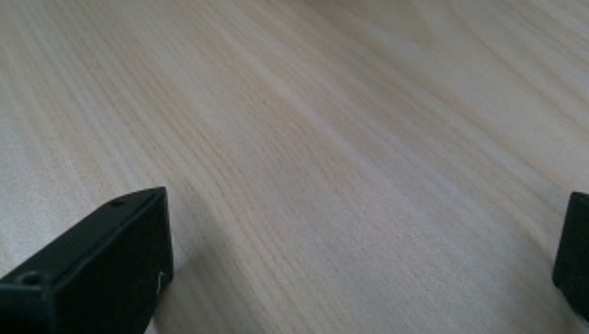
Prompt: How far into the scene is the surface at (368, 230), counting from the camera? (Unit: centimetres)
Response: 10.2

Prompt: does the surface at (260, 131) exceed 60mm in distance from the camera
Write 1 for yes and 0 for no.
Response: 1

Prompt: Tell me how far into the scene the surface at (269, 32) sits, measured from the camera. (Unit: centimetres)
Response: 13.7

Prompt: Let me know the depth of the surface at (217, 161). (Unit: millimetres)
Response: 115

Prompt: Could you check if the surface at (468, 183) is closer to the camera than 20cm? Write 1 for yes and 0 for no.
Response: 1

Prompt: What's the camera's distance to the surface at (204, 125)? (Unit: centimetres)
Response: 12.1

